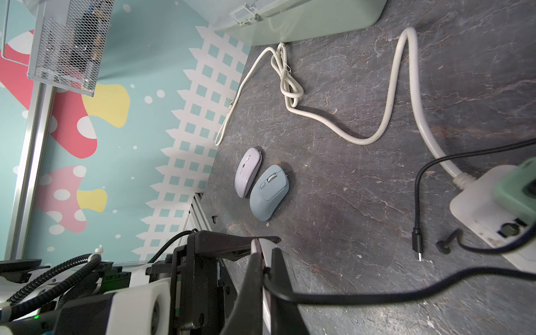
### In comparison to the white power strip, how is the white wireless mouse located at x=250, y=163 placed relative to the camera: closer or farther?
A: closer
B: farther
B

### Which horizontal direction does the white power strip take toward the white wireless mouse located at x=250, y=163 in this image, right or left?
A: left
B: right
A

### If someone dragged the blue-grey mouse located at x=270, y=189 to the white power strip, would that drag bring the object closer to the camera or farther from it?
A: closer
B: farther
A

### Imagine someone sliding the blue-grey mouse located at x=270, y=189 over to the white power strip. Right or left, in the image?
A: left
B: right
B

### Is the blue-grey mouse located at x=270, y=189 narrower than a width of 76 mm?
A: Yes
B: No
A

